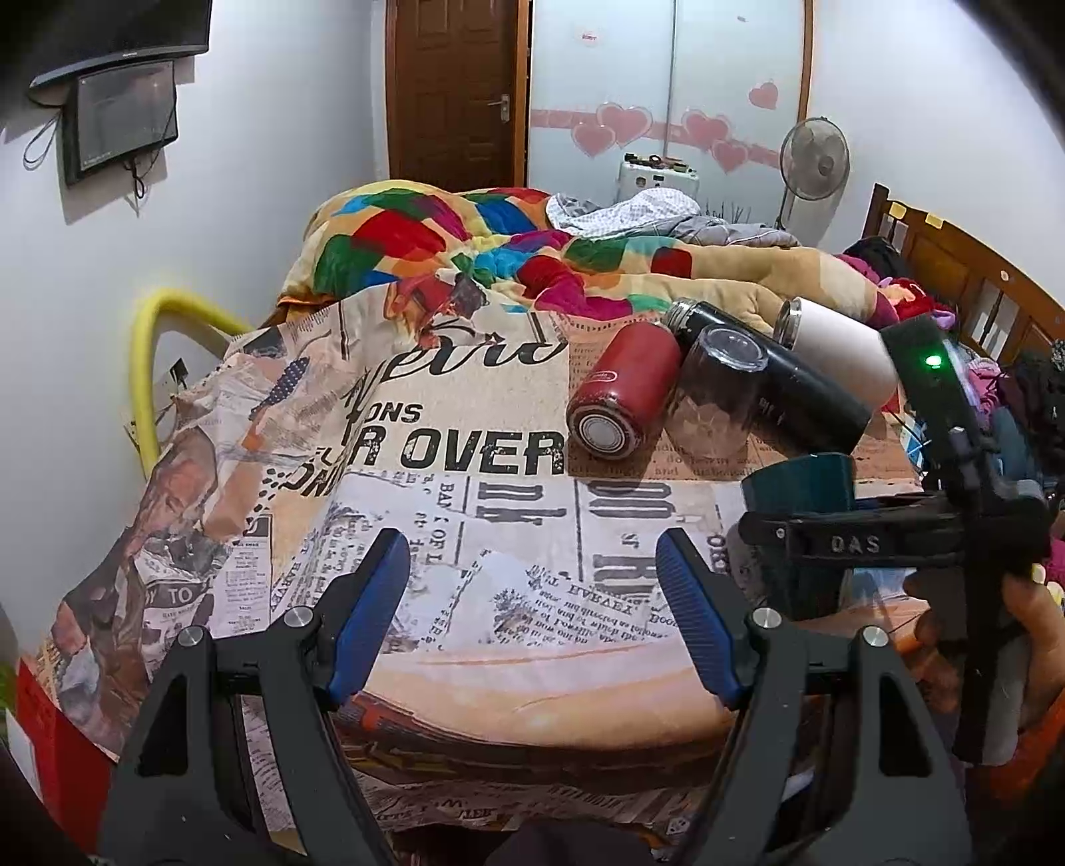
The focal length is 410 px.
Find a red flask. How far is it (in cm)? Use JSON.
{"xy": [623, 393], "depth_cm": 25.7}
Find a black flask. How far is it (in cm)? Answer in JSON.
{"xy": [786, 378], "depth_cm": 28.4}
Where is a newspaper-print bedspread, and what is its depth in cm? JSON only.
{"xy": [465, 501], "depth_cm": 27.1}
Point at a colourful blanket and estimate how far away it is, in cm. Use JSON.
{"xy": [465, 247], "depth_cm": 77.9}
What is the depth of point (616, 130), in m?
1.647
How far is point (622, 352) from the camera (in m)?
0.288
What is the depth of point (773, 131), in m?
1.492
